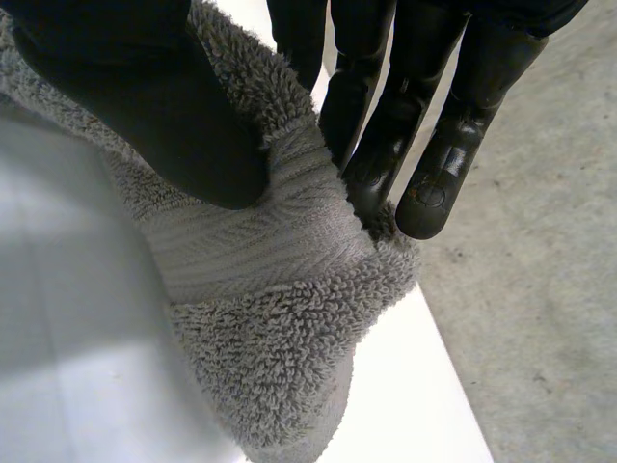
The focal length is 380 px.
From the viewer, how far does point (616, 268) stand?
48.7cm

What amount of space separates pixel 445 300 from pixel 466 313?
35 mm

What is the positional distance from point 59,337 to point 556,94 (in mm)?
624

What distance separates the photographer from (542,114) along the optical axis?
0.53 metres

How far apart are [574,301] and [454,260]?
0.16 m

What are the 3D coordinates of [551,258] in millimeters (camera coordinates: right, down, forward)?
(343, 43, 523)

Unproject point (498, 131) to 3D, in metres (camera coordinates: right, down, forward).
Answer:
(0.286, -0.143, 0.558)

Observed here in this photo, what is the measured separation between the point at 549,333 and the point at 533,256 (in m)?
0.11

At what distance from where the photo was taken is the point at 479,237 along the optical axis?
571 mm

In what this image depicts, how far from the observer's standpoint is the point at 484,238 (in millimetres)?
567

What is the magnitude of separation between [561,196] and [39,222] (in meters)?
0.59

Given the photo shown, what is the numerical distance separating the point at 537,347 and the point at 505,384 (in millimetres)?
72

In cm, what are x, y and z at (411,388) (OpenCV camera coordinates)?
(13.1, 19.8, 46.8)

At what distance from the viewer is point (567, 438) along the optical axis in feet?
1.68

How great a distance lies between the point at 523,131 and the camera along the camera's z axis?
54.2cm

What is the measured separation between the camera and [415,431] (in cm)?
44.8

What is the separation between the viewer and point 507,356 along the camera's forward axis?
55.0 centimetres

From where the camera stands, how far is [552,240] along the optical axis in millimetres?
523
